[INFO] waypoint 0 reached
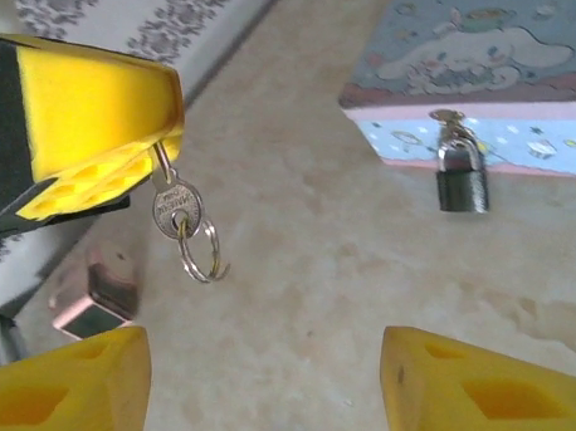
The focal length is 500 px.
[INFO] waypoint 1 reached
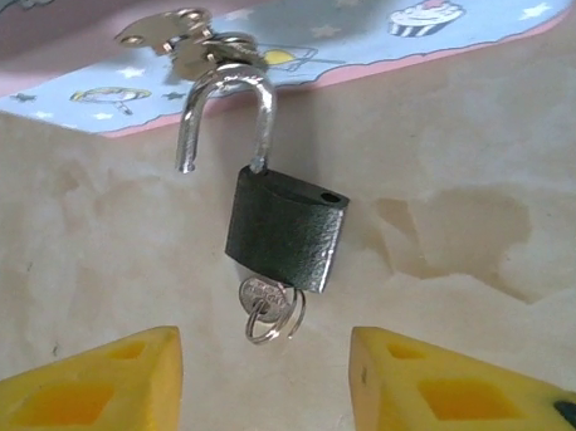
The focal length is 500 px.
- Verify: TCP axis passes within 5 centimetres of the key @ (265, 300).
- yes
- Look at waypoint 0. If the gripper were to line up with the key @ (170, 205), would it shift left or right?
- left
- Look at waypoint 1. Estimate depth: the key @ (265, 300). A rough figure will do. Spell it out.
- sixteen centimetres
